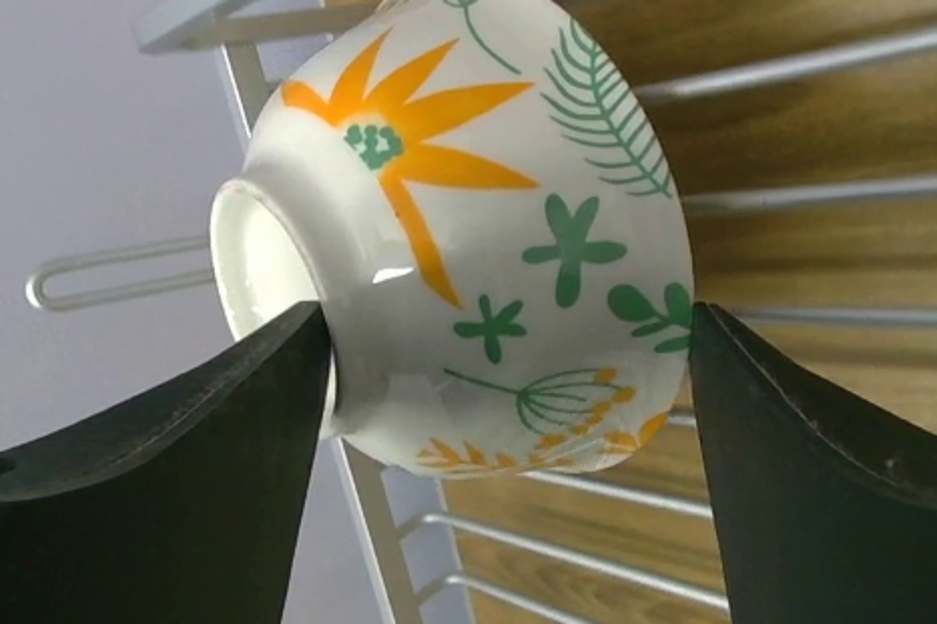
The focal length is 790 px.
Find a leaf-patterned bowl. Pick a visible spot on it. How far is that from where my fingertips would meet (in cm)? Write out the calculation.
Where the fingertips would meet: pixel (511, 319), depth ≈ 14.9 cm
Leaf-patterned bowl: pixel (456, 181), depth ≈ 12.6 cm
Forward = object depth − fingertip depth = 12.6 − 14.9 = -2.3 cm
Right of the fingertips ≈ -0.8 cm
Down from the fingertips ≈ -2.5 cm
Total distance = √(forward² + right² + down²) = √((-2.3)² + (-0.8)² + (-2.5)²) = 3.5 cm
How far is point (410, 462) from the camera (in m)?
0.146
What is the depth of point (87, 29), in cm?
27.8
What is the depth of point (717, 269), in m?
0.208
